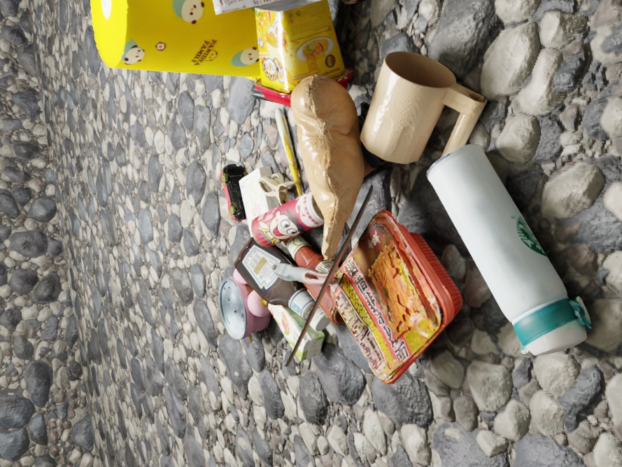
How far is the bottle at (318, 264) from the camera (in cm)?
97.8
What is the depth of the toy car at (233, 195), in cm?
118.0
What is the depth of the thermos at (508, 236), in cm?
65.7
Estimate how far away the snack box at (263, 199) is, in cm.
112.8
